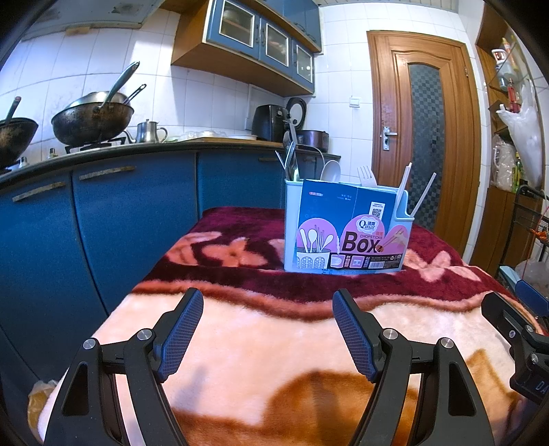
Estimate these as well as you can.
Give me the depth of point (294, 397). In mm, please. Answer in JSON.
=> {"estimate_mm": 113}
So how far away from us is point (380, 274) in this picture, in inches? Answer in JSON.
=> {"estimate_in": 10.4}
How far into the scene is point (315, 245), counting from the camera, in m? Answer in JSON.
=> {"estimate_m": 0.261}
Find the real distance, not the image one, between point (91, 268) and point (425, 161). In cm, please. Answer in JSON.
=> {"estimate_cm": 181.7}
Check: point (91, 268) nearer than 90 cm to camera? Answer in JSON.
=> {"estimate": true}
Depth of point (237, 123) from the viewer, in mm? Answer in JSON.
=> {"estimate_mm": 1303}
